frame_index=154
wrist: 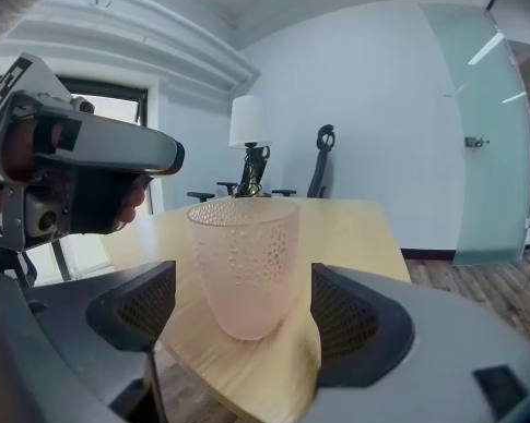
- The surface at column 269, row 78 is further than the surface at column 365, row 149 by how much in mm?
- Estimated 197 mm.
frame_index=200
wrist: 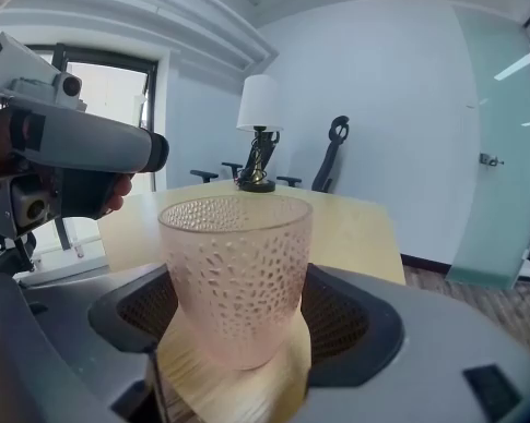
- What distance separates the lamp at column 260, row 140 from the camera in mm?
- Maybe 507 mm.
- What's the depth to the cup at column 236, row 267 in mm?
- Looks like 57 mm.
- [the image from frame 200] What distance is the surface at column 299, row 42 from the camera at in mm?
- Approximately 1148 mm.
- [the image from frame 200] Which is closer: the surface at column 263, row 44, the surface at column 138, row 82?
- Closer: the surface at column 138, row 82
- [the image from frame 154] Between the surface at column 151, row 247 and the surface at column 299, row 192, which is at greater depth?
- Probably the surface at column 299, row 192.
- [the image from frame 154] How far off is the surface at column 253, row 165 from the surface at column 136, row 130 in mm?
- My estimate is 512 mm.
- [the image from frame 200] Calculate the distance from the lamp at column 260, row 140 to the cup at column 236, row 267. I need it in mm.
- Straight line: 516 mm.
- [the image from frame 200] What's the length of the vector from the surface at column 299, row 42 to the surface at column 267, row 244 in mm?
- It comes to 2040 mm.
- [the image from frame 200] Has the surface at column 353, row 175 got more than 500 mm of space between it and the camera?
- yes
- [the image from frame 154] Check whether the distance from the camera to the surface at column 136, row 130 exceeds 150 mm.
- no
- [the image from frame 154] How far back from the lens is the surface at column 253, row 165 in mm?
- It's 564 mm away.
